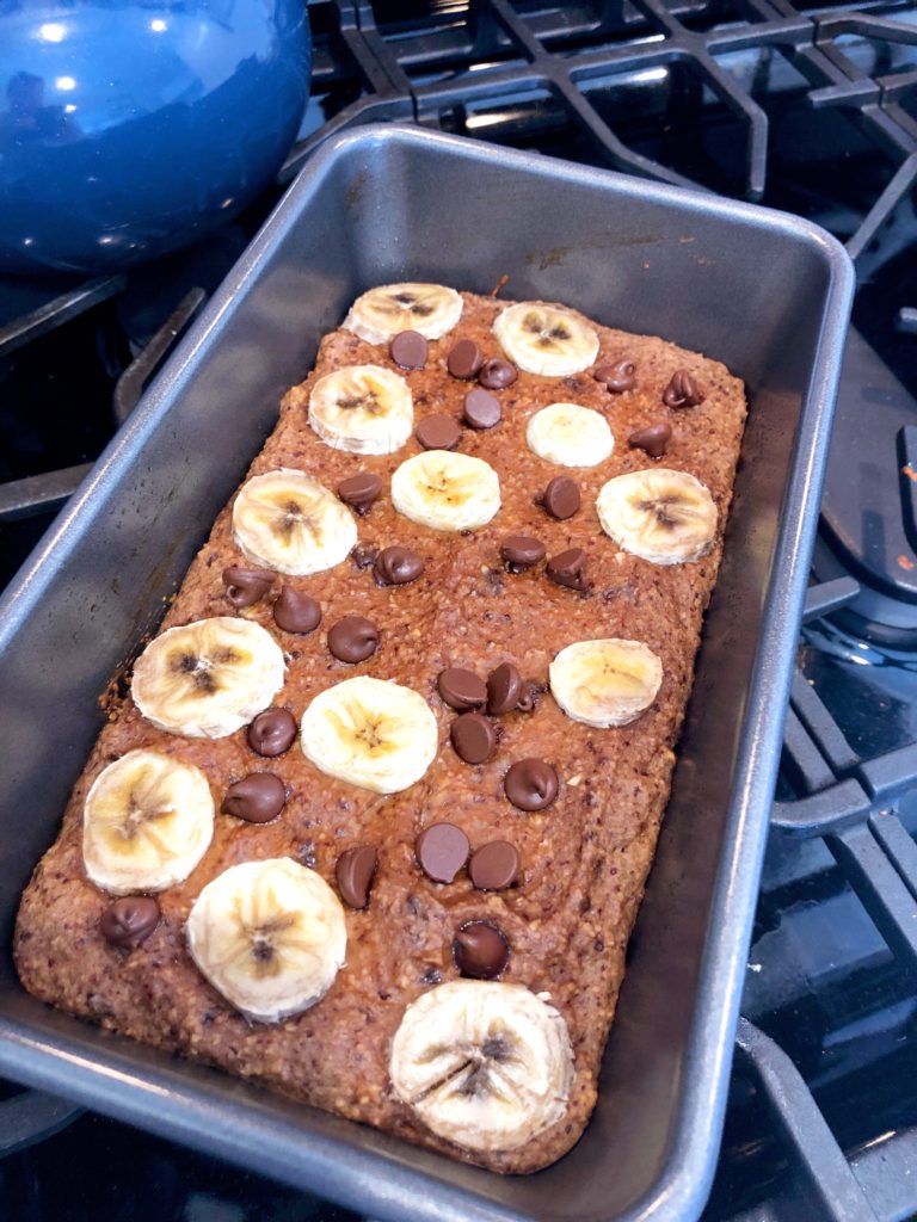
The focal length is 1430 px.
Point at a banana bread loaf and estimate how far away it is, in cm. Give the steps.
Location: (412, 729)
Endpoints: (265, 1078), (577, 314)
Apparent size = √((577 − 265)² + (1078 − 314)²) = 825 px
Real size ≈ 17.2 cm
Depth = focal length × real size ÷ apparent size = 1430 × 17.2 ÷ 825 = 29.8 cm
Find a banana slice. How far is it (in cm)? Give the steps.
Location: (481, 1063)
Endpoints: (397, 1031), (567, 1096)
Apparent size = √((567 − 397)² + (1096 − 1031)²) = 182 px
Real size ≈ 3.3 cm
Depth = focal length × real size ÷ apparent size = 1430 × 3.3 ÷ 182 = 25.9 cm
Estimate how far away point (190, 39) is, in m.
0.317
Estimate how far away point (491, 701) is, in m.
0.302
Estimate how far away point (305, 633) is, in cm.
31.6
